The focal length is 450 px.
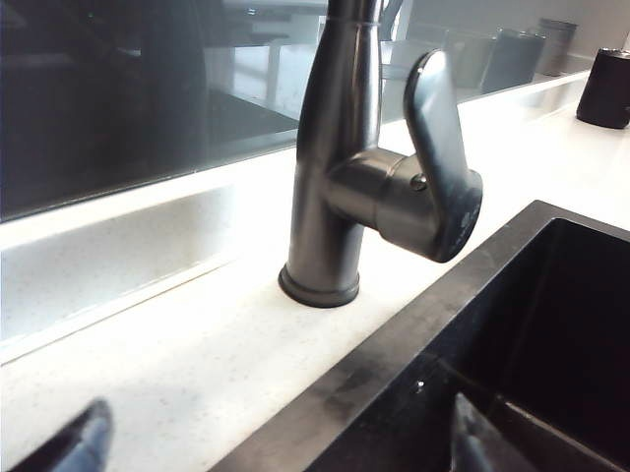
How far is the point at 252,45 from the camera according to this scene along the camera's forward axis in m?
0.263

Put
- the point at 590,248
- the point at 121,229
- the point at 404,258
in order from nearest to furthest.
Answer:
the point at 121,229 < the point at 404,258 < the point at 590,248

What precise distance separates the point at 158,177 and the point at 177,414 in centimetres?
12.8

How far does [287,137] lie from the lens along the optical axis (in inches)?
12.52

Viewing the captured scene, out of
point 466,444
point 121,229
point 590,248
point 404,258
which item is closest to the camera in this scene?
point 466,444

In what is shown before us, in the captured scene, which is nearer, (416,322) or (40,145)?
(40,145)

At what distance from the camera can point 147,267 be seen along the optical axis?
24.2cm

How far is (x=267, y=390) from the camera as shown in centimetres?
19.8

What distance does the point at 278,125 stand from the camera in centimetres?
30.5

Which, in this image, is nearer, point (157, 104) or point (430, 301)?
point (157, 104)

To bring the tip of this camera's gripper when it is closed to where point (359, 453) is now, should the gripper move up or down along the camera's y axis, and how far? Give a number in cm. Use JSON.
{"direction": "down", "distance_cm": 5.7}

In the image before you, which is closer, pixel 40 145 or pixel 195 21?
pixel 40 145

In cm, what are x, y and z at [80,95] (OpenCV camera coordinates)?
(-10.9, -6.3, 20.1)

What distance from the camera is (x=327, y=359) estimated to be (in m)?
0.215

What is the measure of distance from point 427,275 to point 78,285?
20.2cm

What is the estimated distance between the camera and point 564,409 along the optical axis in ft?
1.378

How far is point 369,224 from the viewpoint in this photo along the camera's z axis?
0.208 meters

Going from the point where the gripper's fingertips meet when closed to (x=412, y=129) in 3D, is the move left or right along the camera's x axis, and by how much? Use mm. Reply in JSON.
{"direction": "right", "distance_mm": 35}

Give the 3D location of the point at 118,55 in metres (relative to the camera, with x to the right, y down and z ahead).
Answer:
(-0.094, -0.084, 0.207)

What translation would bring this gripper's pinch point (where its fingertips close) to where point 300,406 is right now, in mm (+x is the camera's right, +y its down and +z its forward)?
(0, 31, 88)

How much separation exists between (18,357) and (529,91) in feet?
2.226

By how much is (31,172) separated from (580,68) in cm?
96.9

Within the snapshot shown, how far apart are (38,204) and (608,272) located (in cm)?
39.9

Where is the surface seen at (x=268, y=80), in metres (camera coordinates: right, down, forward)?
(-0.035, -0.100, 0.283)

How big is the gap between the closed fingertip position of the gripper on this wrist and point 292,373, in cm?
11.5

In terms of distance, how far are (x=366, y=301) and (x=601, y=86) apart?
26.39 inches

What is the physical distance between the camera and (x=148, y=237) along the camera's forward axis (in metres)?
0.236
